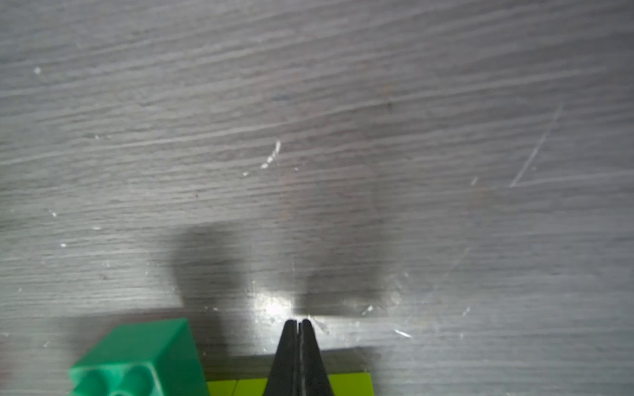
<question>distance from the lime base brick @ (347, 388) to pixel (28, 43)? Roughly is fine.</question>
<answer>That's roughly 0.17 m.</answer>
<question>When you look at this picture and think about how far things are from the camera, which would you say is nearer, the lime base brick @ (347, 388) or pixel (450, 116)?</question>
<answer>The lime base brick @ (347, 388), by the look of it.</answer>
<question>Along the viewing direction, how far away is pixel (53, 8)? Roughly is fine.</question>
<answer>It's 0.09 m away.</answer>
